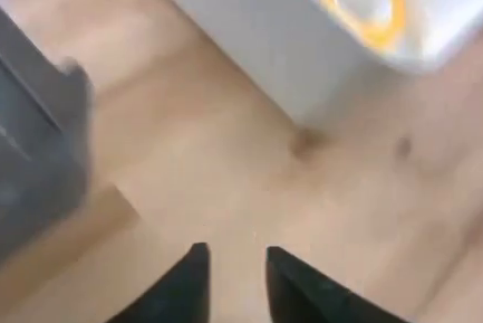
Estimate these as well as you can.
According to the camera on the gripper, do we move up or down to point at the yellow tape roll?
up
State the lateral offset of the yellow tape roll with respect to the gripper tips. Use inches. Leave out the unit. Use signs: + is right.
+4
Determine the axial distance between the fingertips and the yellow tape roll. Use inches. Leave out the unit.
7
